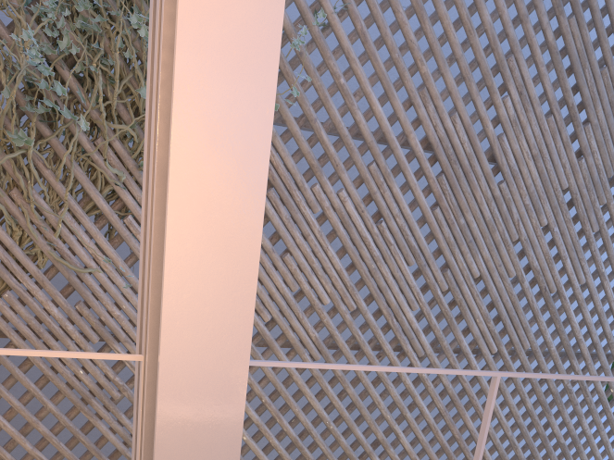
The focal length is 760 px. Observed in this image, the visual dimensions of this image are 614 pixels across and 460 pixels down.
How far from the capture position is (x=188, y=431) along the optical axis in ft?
3.98

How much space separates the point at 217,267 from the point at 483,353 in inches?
104

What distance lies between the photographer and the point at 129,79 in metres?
2.77

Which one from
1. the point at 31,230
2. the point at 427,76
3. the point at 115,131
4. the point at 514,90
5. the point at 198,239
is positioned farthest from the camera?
the point at 514,90

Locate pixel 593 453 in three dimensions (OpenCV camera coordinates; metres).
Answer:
(1.55, 1.13, 4.13)

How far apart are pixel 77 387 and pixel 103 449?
1579mm

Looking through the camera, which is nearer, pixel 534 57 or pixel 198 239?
pixel 198 239

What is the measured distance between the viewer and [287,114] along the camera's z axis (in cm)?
307

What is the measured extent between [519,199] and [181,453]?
271cm

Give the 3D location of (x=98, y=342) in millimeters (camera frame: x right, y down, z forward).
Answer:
(-1090, 533, 4101)

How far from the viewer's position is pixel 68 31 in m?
2.62

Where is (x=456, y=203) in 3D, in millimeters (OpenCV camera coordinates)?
(601, -86, 3487)

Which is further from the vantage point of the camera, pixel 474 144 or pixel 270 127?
pixel 474 144

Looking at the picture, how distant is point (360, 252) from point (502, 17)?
985 millimetres

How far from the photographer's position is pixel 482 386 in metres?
3.67

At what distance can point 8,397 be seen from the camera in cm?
256

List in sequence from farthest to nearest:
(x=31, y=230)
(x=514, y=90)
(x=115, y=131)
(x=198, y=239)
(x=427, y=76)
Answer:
(x=514, y=90) → (x=427, y=76) → (x=115, y=131) → (x=31, y=230) → (x=198, y=239)

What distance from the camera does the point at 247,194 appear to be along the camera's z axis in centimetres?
125

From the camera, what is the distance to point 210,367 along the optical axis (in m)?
1.23

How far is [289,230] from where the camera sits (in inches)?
122

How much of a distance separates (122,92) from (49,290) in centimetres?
65

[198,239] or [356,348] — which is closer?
[198,239]

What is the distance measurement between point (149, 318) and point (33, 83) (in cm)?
164
